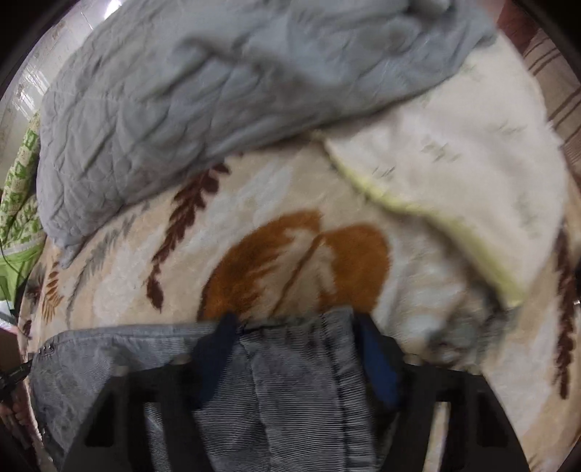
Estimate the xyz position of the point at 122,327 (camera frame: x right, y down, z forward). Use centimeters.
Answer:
(-15.7, 6.5, 15.1)

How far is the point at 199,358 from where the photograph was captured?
0.074 metres

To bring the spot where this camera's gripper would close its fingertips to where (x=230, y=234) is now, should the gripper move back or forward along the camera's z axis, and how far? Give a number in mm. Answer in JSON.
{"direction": "forward", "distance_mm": 31}

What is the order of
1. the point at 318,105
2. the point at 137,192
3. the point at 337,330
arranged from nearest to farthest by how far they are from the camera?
the point at 337,330 < the point at 318,105 < the point at 137,192

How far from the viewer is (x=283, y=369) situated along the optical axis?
0.110 metres

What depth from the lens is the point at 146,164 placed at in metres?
0.152

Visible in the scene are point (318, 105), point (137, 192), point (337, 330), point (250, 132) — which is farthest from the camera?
point (137, 192)

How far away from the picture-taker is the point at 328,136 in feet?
0.538

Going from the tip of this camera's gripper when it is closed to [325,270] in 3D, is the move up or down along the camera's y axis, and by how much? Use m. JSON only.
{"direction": "up", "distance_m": 0.028}

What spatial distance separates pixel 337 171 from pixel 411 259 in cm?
8.7

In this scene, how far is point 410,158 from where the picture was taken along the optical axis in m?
0.117

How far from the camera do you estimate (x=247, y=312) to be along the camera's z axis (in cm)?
13.6

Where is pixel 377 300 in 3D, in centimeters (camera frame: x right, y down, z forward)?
(4.8, 2.6, 12.1)

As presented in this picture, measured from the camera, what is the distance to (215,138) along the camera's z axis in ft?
0.496

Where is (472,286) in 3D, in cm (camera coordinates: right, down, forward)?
(10.2, 1.8, 9.8)

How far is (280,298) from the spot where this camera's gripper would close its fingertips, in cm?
1.6

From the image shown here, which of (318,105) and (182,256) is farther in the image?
(182,256)

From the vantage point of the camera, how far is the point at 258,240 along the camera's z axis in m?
0.153

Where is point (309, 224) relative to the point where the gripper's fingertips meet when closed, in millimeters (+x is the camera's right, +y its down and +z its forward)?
(9, -58, 20)

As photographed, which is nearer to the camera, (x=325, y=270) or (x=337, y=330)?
(x=337, y=330)

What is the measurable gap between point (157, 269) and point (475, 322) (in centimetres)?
23.2

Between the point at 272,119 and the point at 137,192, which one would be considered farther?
the point at 137,192

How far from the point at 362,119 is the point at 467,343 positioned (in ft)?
0.552

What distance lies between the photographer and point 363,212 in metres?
0.143

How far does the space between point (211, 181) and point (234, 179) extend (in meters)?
0.025

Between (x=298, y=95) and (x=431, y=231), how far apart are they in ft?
0.396

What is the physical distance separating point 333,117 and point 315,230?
92 millimetres
